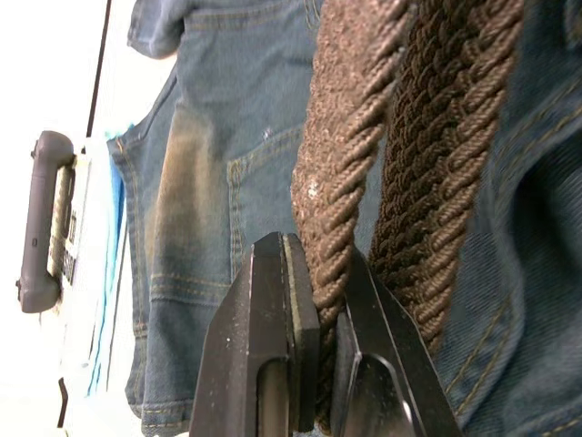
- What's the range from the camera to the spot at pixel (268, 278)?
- 6.7 cm.
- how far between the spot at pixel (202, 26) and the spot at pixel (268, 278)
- 23.3 cm.
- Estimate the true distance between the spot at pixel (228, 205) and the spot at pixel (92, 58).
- 45.2 cm.
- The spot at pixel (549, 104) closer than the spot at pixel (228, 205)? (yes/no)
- Yes.
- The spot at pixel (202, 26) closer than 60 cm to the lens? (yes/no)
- Yes.
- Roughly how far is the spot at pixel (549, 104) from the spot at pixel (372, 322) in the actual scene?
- 8.6 cm.
